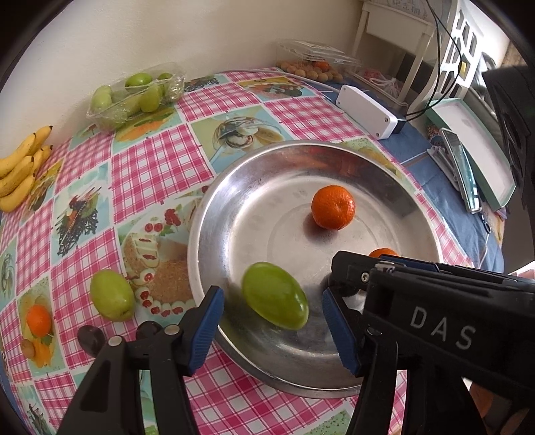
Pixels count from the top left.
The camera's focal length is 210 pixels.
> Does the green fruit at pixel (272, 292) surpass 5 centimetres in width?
No
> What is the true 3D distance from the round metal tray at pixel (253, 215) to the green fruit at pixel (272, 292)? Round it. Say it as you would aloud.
Eight centimetres
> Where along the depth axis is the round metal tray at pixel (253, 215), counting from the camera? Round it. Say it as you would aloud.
Nineteen centimetres
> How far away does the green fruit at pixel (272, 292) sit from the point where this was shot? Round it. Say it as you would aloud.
Thirteen centimetres
